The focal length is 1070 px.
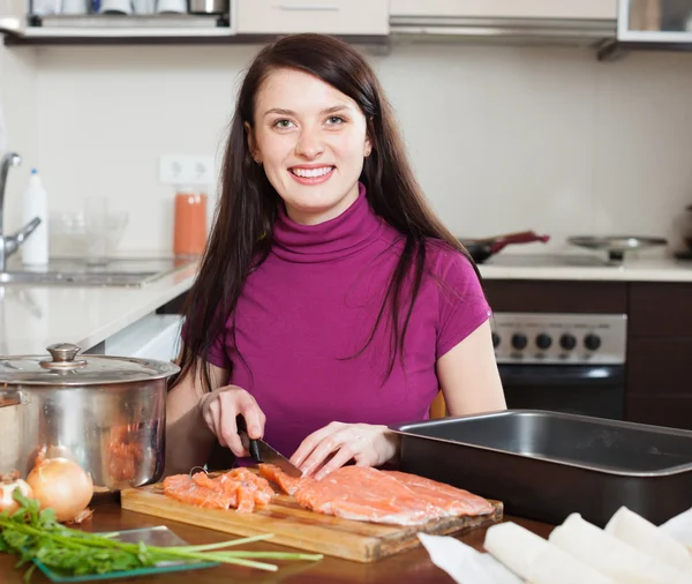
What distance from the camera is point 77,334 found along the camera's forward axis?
1.83 meters

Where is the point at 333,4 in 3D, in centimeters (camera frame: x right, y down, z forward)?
(-4, -88, 328)

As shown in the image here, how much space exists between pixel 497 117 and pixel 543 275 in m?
0.77

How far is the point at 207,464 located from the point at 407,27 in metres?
2.03

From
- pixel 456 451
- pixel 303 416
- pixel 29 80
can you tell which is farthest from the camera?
pixel 29 80

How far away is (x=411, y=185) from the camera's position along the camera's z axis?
181 centimetres

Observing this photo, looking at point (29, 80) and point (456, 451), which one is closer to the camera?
point (456, 451)

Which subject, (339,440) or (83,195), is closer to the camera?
(339,440)

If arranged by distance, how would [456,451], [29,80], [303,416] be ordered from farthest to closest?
[29,80]
[303,416]
[456,451]

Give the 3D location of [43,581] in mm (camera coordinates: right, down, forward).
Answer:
(-245, 233, 868)

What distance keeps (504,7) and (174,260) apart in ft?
4.26

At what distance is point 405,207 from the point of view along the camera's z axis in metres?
1.80

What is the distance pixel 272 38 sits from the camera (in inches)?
130

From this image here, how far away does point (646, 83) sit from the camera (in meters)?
3.67

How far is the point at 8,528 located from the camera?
93cm

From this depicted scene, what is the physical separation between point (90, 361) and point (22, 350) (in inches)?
22.4

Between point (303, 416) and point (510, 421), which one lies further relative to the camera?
point (303, 416)

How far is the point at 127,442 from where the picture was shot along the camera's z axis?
1075 millimetres

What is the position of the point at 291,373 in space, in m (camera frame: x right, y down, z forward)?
(-0.08, 0.13, 1.66)

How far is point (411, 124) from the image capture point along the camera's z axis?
3.70m

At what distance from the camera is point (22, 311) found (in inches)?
84.9

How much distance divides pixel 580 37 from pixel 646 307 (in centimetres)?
87

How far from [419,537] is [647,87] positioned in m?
3.05
